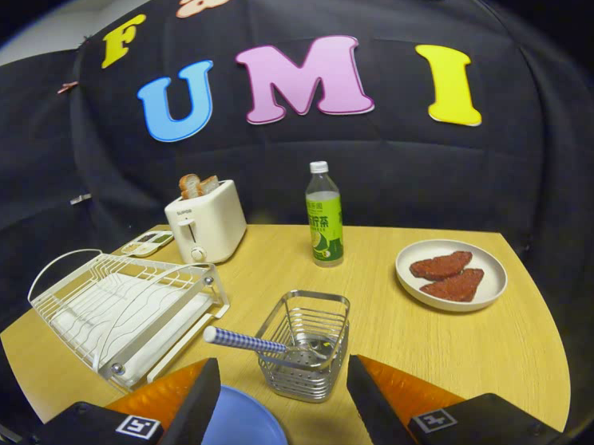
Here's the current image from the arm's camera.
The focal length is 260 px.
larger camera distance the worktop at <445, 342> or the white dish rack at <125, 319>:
The white dish rack
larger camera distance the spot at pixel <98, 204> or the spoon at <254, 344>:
The spot at pixel <98, 204>
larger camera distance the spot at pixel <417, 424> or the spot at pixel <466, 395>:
The spot at pixel <466, 395>
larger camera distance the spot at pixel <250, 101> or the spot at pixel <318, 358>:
The spot at pixel <250, 101>
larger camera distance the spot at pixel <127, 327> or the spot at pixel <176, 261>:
The spot at pixel <176, 261>
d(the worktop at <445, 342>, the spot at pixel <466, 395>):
9 cm
